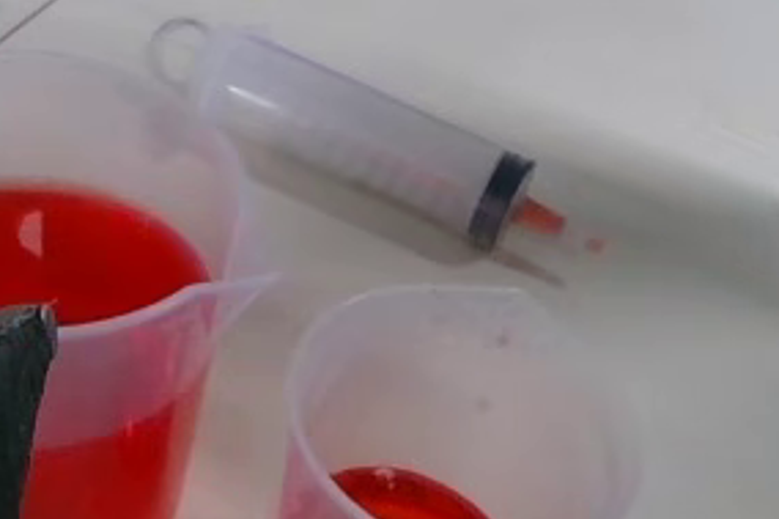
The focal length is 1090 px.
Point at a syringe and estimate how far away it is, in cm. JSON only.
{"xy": [261, 94], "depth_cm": 41.9}
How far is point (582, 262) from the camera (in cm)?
39.8
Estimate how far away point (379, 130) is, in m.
0.402
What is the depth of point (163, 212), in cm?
26.9
